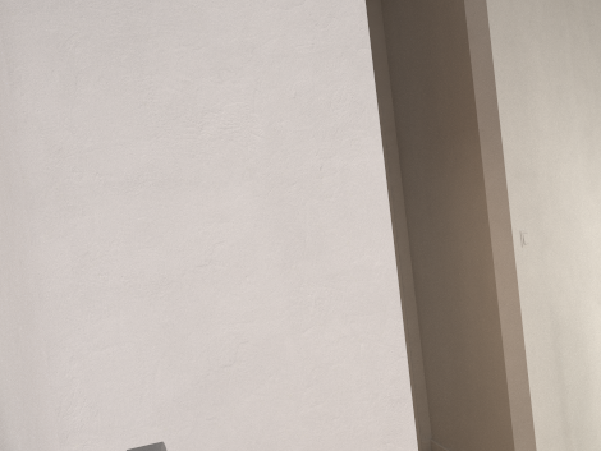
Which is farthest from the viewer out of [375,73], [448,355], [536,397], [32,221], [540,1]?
[375,73]

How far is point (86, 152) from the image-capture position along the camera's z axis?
1.88 meters

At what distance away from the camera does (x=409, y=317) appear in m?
6.66

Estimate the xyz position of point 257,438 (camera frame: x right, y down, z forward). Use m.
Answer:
(-0.07, 0.36, 1.91)

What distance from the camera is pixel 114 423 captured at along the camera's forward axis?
1.88 meters

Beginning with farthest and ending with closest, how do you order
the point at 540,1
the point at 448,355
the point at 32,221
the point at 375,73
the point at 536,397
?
1. the point at 375,73
2. the point at 448,355
3. the point at 540,1
4. the point at 536,397
5. the point at 32,221

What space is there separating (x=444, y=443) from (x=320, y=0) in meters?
4.81

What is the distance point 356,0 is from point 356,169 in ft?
0.94

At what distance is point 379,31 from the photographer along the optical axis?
21.8ft

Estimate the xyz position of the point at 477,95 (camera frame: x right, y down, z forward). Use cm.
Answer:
(81, -59, 516)

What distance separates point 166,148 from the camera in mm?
1899

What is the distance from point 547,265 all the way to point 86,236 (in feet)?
12.6

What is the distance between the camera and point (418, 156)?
20.4 feet

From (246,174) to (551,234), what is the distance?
12.4 ft

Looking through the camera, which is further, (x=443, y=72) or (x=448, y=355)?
(x=448, y=355)

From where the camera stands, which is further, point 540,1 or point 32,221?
point 540,1

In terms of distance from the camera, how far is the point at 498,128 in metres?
5.11

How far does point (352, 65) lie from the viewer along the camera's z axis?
1950mm

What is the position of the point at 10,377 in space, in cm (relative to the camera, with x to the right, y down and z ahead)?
(-33, 17, 129)

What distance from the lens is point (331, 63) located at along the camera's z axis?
194 centimetres

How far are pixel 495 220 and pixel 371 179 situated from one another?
3290 mm

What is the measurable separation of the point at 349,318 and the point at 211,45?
516 millimetres

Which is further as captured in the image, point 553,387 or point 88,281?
point 553,387
